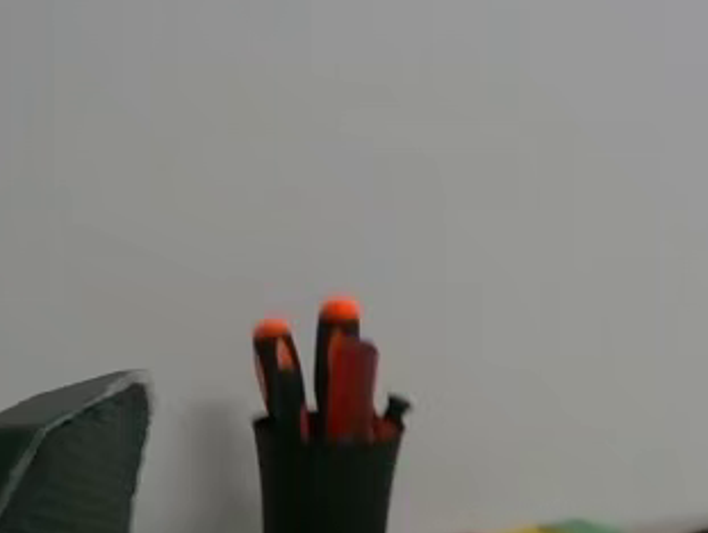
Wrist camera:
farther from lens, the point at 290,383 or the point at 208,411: the point at 208,411
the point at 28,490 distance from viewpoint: 7 cm
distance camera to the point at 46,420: 8 cm
